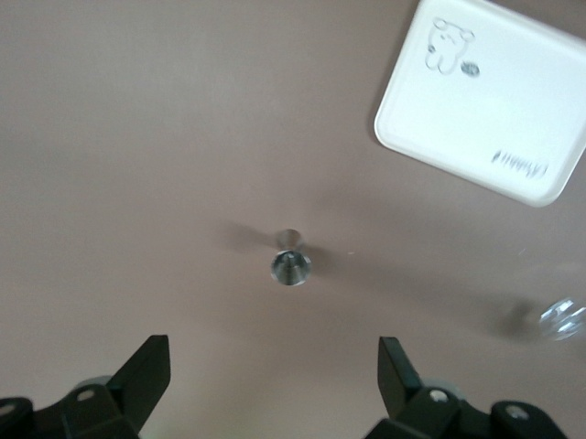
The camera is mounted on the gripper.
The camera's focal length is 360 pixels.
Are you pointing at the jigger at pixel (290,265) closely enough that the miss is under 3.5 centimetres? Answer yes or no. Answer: yes
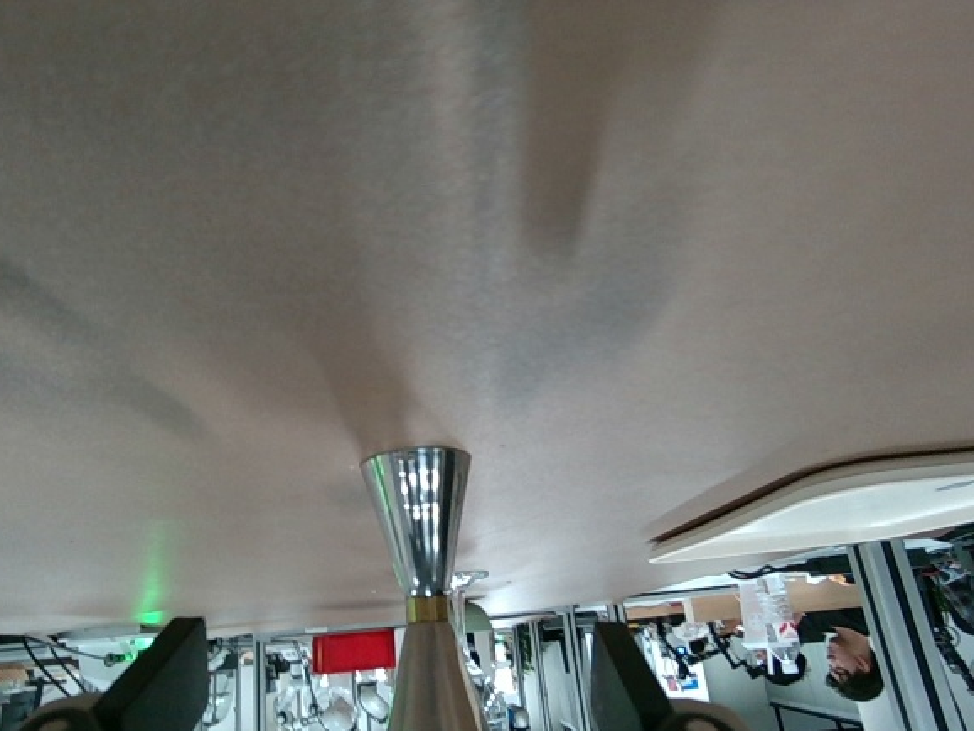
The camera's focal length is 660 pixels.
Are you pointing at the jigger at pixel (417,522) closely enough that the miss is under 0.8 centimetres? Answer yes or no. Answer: no
